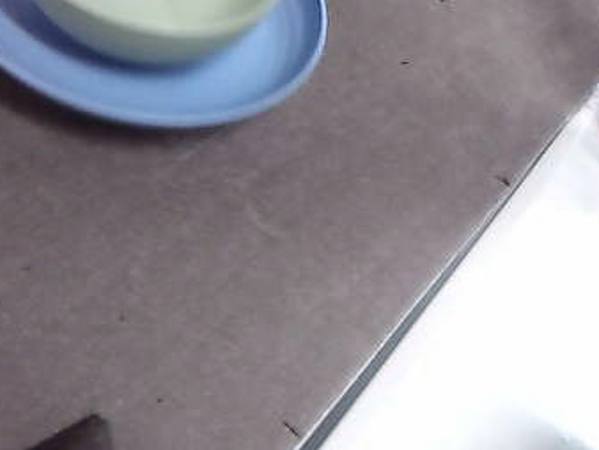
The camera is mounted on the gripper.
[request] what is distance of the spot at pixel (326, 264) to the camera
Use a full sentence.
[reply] The spot at pixel (326, 264) appears at a camera distance of 0.431 m.
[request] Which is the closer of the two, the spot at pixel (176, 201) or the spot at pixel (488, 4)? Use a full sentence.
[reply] Of the spot at pixel (176, 201) and the spot at pixel (488, 4), the shallower in depth is the spot at pixel (176, 201).
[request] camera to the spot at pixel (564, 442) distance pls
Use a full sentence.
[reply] In this image, the depth of the spot at pixel (564, 442) is roughly 0.412 m.
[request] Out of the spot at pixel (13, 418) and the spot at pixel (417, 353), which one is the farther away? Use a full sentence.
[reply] Of the spot at pixel (13, 418) and the spot at pixel (417, 353), the one farther from the camera is the spot at pixel (417, 353).
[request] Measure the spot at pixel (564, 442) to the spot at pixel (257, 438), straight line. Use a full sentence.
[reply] The segment joining the spot at pixel (564, 442) and the spot at pixel (257, 438) has a length of 0.165 m.
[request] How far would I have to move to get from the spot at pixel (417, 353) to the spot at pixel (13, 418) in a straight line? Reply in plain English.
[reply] Straight-line distance, the spot at pixel (417, 353) to the spot at pixel (13, 418): 0.191 m.
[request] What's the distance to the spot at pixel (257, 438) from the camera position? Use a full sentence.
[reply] From where the picture was taken, the spot at pixel (257, 438) is about 0.370 m away.
